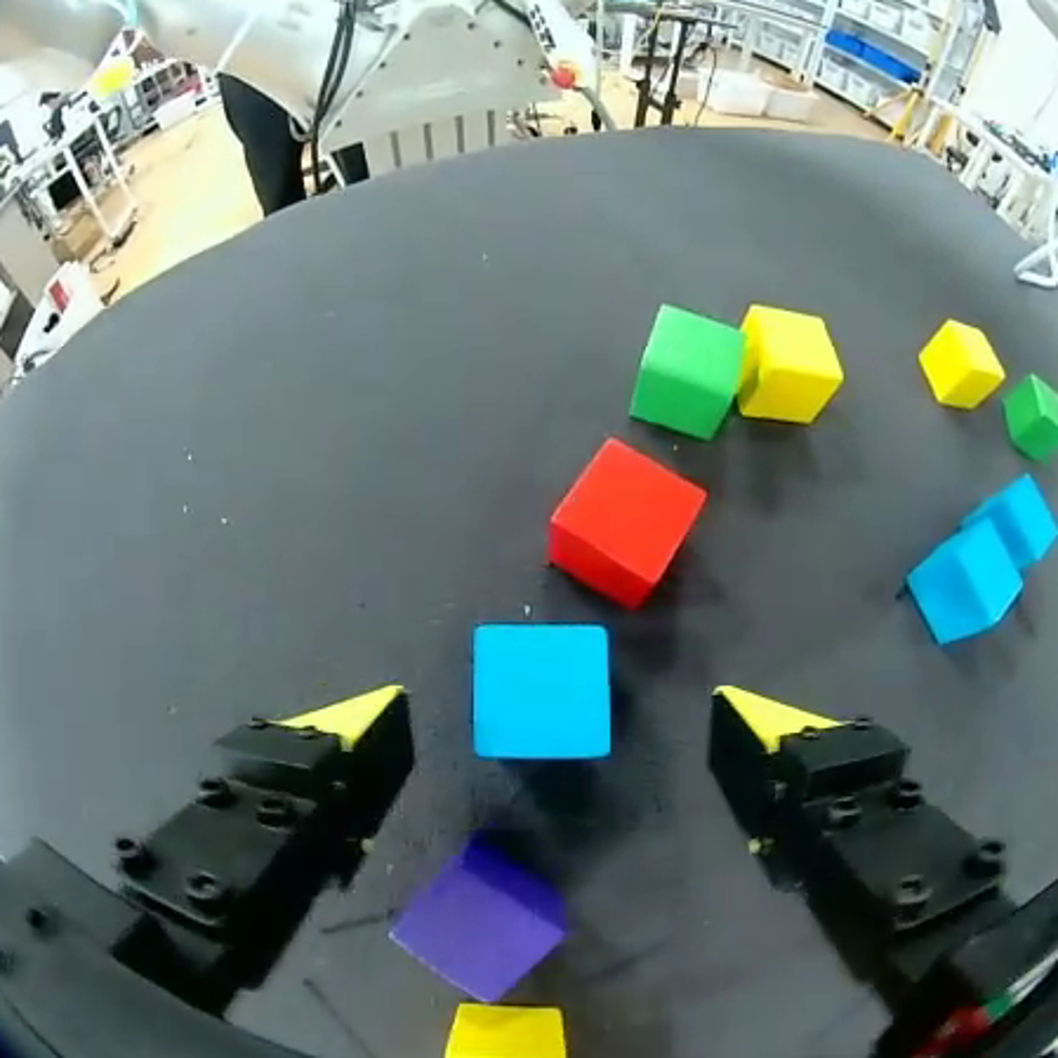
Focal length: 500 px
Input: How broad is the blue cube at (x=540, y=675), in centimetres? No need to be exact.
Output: That'd be about 3 cm.
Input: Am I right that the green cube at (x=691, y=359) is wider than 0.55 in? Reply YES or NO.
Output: YES
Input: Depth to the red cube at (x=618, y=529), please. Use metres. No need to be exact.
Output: I'd estimate 0.12 m.
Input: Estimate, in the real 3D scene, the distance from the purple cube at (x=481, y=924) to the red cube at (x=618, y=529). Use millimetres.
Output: Around 99 mm, point to point.
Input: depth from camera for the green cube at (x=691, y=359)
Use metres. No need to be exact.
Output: 0.14 m, roughly.
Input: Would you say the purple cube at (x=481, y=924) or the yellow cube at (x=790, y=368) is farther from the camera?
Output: That's the yellow cube.
